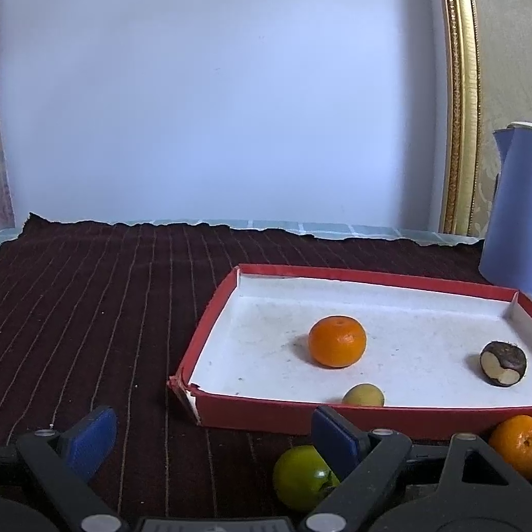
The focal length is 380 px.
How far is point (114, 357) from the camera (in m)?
0.301
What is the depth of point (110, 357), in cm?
30.1
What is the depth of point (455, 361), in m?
0.273
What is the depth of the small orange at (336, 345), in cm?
28.7
